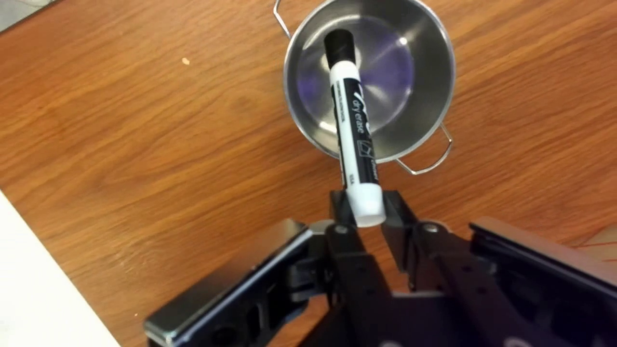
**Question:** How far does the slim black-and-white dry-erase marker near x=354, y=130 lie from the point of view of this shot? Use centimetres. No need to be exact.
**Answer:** 17 cm.

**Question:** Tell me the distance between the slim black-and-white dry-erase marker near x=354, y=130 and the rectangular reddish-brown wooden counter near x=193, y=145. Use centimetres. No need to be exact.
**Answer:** 16 cm.

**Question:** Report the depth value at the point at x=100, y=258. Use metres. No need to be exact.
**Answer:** 0.31 m.

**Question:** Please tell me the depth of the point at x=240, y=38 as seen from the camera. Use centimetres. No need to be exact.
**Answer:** 26 cm.

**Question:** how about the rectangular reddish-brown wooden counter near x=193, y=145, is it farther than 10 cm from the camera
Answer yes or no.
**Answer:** Yes.

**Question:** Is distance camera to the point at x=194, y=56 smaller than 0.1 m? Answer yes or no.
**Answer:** No.

